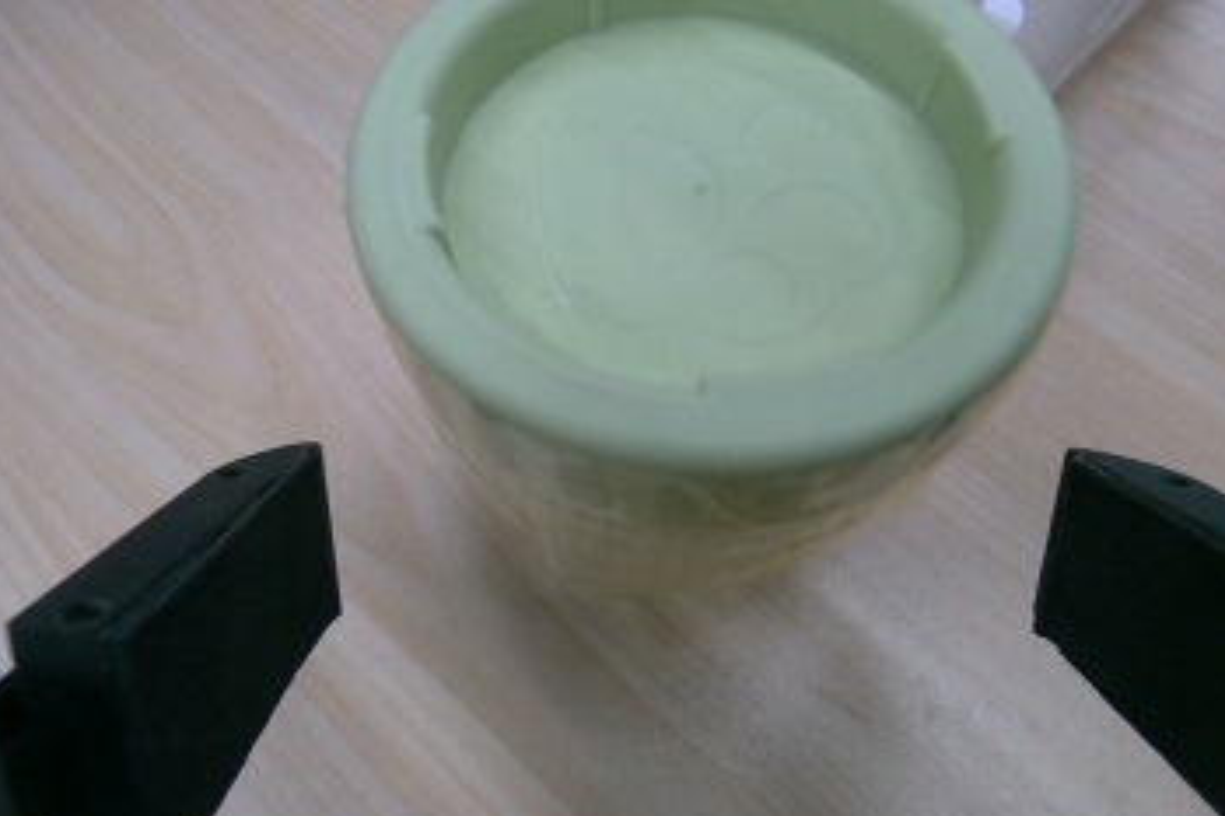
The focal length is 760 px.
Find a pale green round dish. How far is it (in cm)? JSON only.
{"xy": [712, 208], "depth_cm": 9.0}
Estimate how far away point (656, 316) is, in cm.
8.4
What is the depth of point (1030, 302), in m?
0.076
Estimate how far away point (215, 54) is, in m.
0.196
